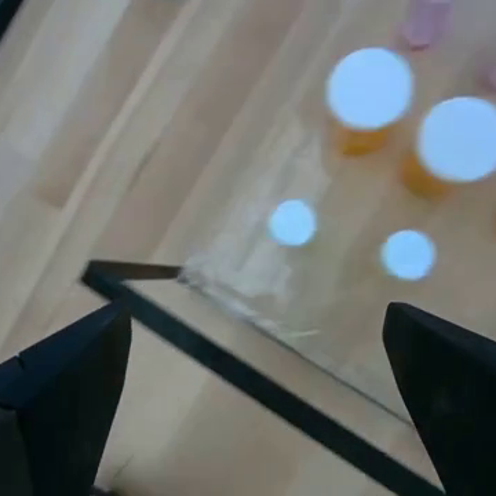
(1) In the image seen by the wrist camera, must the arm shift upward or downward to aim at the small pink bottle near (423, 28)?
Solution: Up from the camera's view.
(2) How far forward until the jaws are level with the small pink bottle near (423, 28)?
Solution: That'd be 9 in.
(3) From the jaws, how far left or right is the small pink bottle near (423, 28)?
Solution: 5 in right or so.
